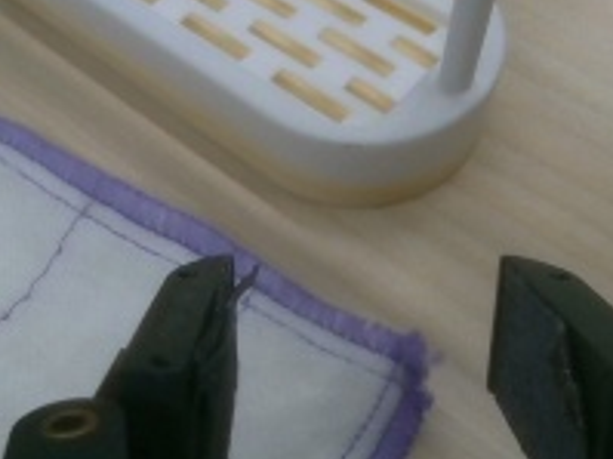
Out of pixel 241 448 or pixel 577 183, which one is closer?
pixel 241 448

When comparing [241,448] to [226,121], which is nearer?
[241,448]

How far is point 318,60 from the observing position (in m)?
0.170

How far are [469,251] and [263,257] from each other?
0.048 meters

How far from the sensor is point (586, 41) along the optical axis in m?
0.188

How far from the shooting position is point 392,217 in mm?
161

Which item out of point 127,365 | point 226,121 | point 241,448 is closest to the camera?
point 127,365

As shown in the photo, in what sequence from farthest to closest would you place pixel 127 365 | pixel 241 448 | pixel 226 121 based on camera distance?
pixel 226 121 → pixel 241 448 → pixel 127 365

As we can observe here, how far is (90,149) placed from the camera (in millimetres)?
173

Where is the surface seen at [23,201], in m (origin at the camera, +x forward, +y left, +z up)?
(0.165, 0.070, 0.007)

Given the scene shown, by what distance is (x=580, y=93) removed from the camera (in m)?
0.179

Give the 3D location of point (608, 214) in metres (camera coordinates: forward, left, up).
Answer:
(0.161, -0.072, 0.004)

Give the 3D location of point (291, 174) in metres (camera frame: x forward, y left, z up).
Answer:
(0.157, 0.004, 0.013)

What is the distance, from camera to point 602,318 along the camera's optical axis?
0.262ft

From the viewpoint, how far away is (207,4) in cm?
18.1

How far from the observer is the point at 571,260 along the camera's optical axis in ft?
0.508

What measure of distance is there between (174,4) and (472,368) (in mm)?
121

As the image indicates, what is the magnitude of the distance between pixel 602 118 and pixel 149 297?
0.403 feet

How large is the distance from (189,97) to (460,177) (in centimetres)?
6.9

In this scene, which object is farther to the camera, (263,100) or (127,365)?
(263,100)

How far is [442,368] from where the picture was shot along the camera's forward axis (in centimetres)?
14.3

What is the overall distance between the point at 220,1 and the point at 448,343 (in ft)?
0.353
